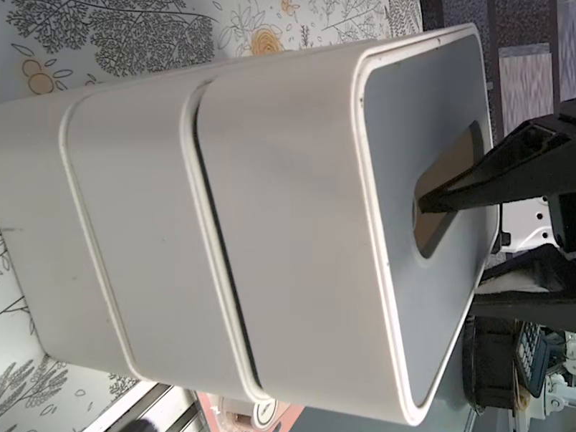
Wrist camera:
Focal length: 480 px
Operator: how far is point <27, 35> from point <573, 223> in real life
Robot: 10.9 inches
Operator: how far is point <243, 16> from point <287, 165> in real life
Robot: 9.9 inches
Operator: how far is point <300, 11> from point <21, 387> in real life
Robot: 12.6 inches
